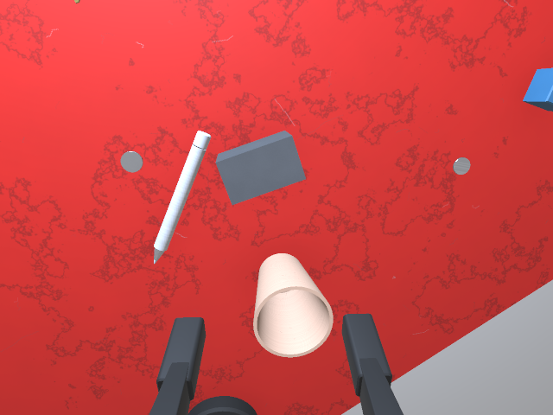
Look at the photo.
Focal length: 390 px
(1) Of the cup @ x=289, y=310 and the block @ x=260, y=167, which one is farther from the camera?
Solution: The cup, it's more distant.
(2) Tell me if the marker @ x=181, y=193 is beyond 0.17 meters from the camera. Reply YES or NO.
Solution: YES
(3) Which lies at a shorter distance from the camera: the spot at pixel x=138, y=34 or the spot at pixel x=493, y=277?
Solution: The spot at pixel x=138, y=34 is the nearer one.
